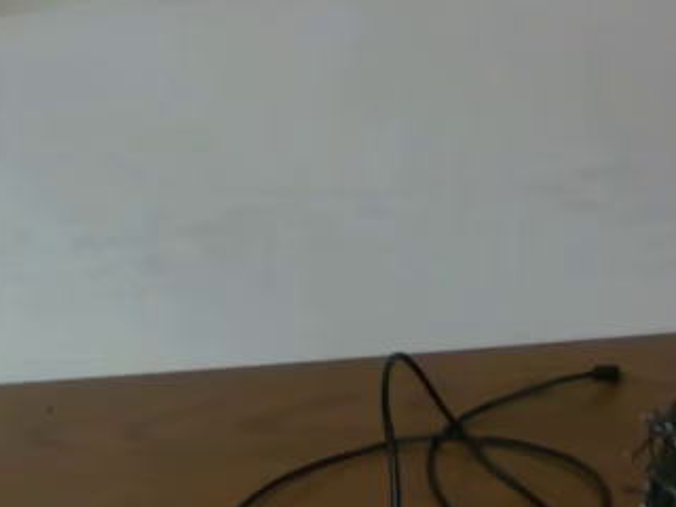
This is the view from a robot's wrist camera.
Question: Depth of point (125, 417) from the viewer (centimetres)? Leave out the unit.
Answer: 58.9

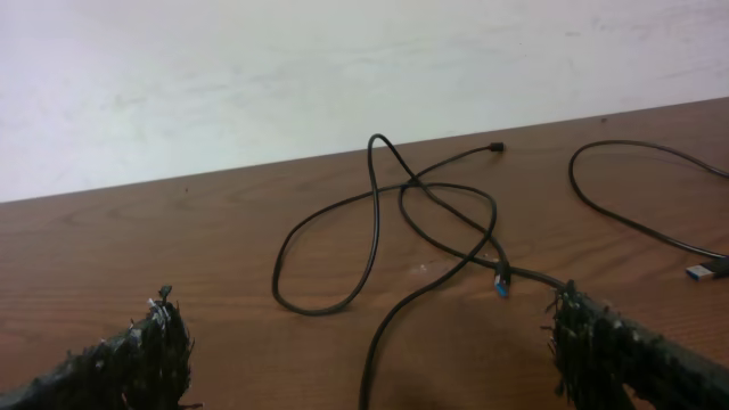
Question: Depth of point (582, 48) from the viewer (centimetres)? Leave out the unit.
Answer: 52.9

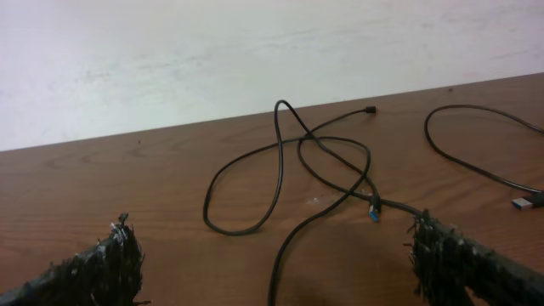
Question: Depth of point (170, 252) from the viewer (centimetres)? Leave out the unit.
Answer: 32.2

